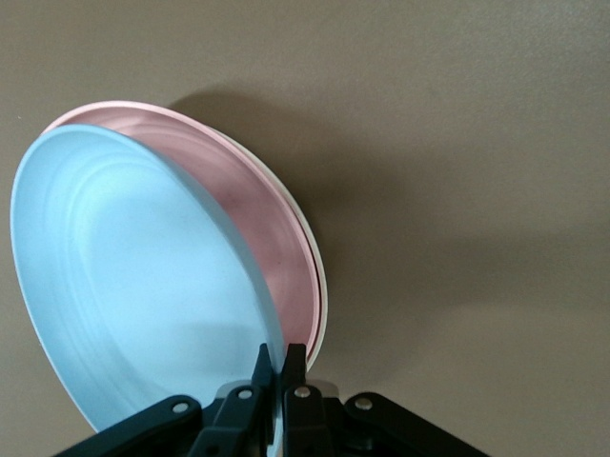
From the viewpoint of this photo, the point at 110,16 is 8.2 inches away.
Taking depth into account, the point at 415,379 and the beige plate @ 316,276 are 3.5 inches apart.
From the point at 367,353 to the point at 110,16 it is 9.7 inches.
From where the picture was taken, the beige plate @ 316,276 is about 7.7 inches away.
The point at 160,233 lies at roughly 7.4 inches from the camera.
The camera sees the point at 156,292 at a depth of 8.0 inches.
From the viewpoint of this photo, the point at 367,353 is 8.7 inches away.
